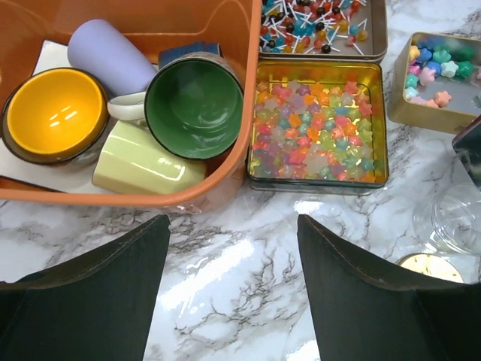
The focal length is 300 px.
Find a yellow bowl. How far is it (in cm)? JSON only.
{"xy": [56, 113], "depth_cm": 37.1}
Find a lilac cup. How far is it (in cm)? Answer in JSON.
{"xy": [109, 56], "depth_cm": 36.2}
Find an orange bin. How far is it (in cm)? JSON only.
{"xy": [113, 197], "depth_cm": 23.8}
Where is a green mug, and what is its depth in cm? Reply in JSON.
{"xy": [194, 105], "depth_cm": 38.6}
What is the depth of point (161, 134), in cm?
30.9
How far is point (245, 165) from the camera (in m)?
0.364
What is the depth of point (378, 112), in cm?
38.6
